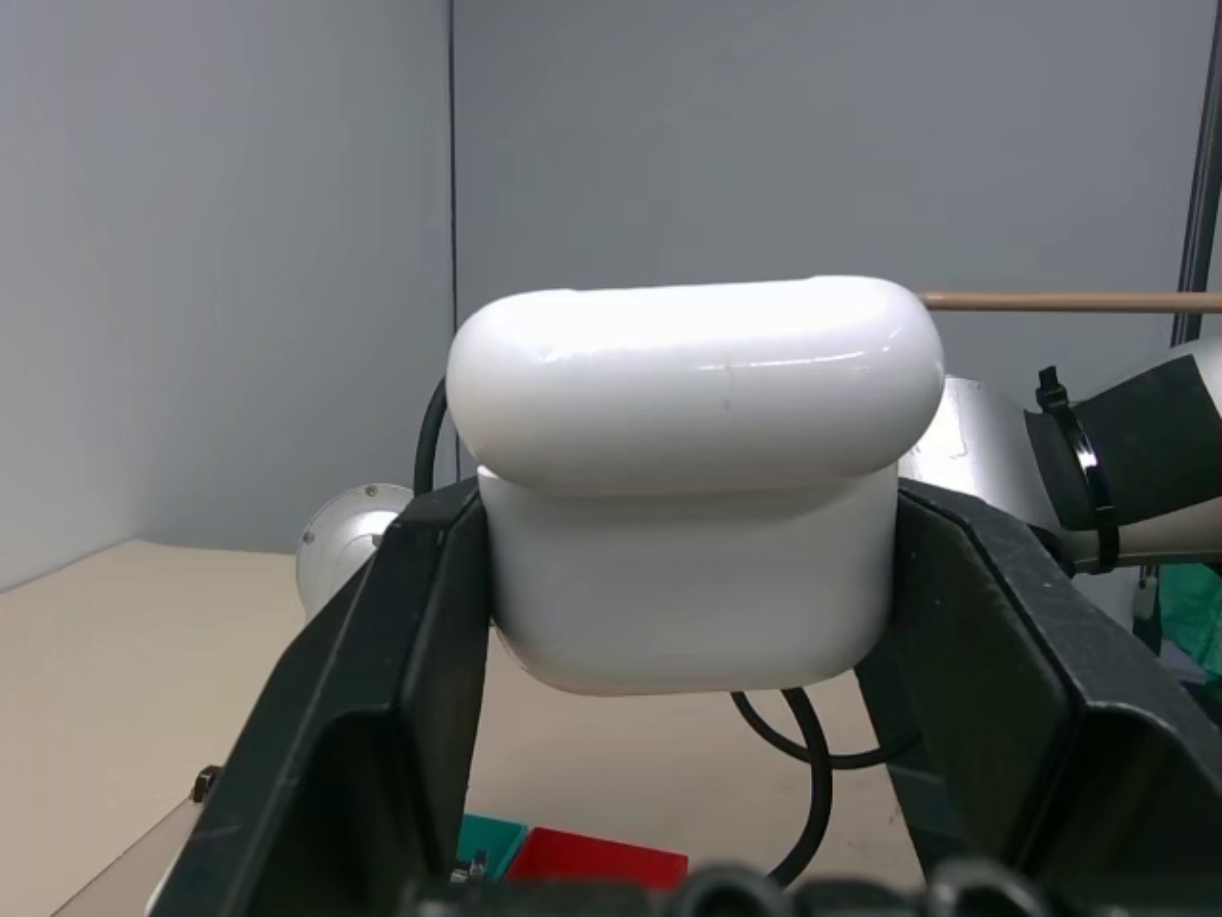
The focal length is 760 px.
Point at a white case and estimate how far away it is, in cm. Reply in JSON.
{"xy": [692, 488], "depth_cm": 7.8}
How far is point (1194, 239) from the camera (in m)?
1.037
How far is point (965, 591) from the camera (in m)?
0.073
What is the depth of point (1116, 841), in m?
0.062
